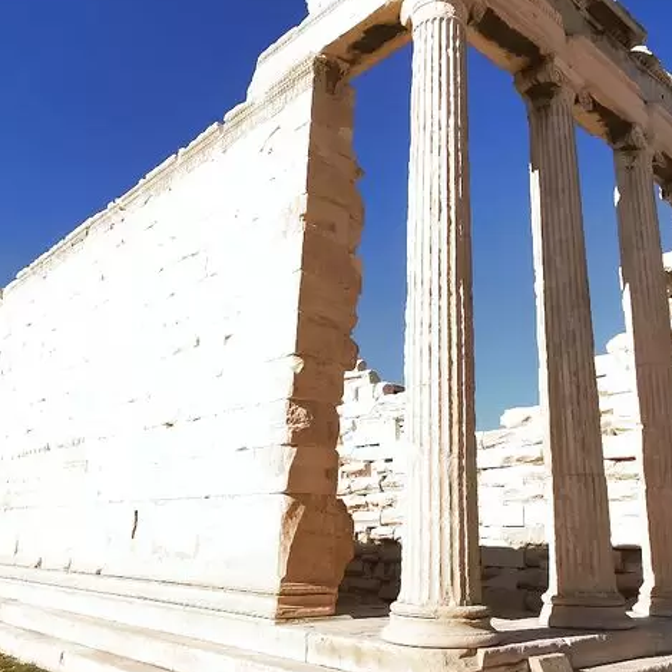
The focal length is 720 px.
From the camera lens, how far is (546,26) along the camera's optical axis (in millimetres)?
7876

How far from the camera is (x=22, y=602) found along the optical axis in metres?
10.9

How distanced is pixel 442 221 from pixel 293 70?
3.45 m

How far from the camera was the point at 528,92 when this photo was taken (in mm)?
8111

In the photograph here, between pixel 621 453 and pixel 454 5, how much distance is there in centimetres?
720

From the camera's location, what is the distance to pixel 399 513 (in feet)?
41.7

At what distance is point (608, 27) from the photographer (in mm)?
9277

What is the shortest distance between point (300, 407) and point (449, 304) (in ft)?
6.70

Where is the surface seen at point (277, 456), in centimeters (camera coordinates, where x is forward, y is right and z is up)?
(700, -54, -113)

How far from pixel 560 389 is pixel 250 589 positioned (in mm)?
3599

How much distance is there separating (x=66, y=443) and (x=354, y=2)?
799cm

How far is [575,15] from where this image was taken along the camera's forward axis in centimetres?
867

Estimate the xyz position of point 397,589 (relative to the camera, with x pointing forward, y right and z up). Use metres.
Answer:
(11.41, 0.99, -3.93)

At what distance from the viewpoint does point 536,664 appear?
510cm

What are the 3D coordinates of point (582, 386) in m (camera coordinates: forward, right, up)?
(7.27, 2.54, -0.51)

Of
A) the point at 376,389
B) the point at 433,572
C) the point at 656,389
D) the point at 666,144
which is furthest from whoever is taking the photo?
the point at 376,389

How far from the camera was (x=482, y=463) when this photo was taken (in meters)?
12.3

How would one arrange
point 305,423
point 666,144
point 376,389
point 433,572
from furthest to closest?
point 376,389 → point 666,144 → point 305,423 → point 433,572

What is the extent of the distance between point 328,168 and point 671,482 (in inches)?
209

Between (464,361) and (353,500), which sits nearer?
(464,361)

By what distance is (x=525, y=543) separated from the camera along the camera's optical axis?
35.9 feet

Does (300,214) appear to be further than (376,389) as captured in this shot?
No

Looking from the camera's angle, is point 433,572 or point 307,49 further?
point 307,49
